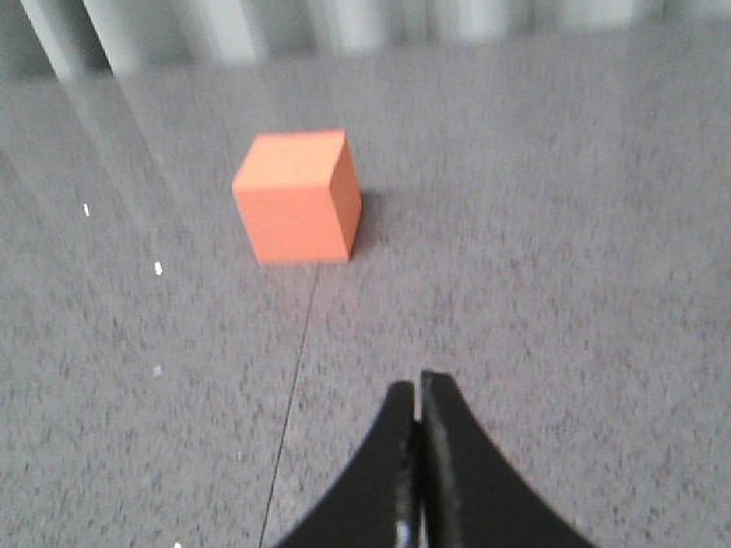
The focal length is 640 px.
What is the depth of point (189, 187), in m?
0.500
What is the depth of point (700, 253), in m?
0.384
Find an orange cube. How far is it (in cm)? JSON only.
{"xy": [294, 184], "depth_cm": 37.7}
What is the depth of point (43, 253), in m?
0.454
